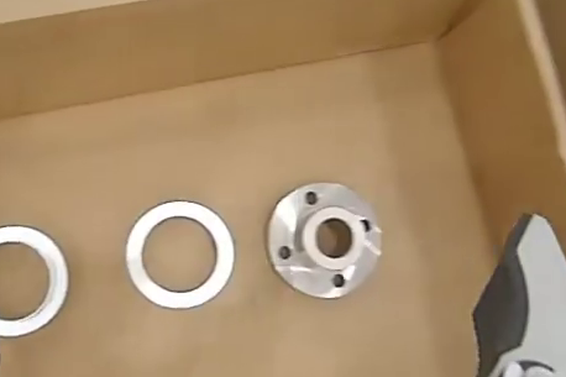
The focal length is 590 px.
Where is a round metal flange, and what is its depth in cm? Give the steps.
Pixel: (326, 237)
Opposite edges: (325, 182), (325, 298)
Apparent span = 298 - 182 = 116 px
True span ≈ 5.6 cm
Distance from the camera = focal length * true span / apparent span = 590 * 5.6 / 116 = 28.5 cm
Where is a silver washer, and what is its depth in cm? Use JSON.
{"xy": [189, 210], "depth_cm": 27.6}
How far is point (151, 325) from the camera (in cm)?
28.0
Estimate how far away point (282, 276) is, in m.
0.282
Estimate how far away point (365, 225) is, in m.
0.292
